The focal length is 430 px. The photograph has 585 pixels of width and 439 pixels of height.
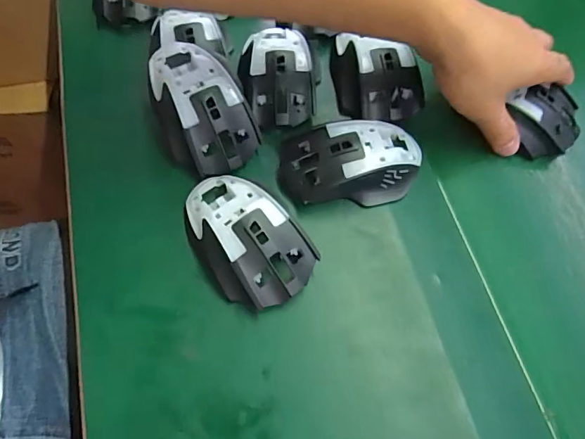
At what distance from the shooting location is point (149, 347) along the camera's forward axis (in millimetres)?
305

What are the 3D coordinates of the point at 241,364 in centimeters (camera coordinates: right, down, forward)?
(-3.6, 10.2, 30.1)

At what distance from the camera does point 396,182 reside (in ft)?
1.145

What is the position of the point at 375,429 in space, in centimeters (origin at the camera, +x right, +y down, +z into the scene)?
(5.4, 13.8, 28.3)

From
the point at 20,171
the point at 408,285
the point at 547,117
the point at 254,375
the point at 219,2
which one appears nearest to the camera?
the point at 219,2

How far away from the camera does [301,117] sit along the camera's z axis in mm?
372

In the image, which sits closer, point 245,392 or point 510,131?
point 245,392

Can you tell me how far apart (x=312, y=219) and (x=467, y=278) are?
127 millimetres

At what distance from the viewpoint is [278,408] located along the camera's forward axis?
0.952 ft

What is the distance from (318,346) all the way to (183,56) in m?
0.254

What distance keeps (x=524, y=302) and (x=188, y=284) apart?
0.858 ft

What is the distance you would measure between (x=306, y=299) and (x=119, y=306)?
13.9cm

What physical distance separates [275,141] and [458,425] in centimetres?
25.4

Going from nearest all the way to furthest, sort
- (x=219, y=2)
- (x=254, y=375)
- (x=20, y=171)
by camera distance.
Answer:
(x=219, y=2)
(x=254, y=375)
(x=20, y=171)

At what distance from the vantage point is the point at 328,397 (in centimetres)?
29.2

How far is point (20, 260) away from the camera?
1.322 feet

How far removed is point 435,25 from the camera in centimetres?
28.2

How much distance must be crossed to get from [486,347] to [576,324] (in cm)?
8.3

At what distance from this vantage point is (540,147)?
1.258 feet

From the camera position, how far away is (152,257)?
1.102 feet

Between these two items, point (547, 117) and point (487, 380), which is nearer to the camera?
point (487, 380)

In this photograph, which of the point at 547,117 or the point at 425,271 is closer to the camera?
the point at 425,271

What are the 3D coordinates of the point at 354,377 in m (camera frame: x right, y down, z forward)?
(0.043, 0.110, 0.298)
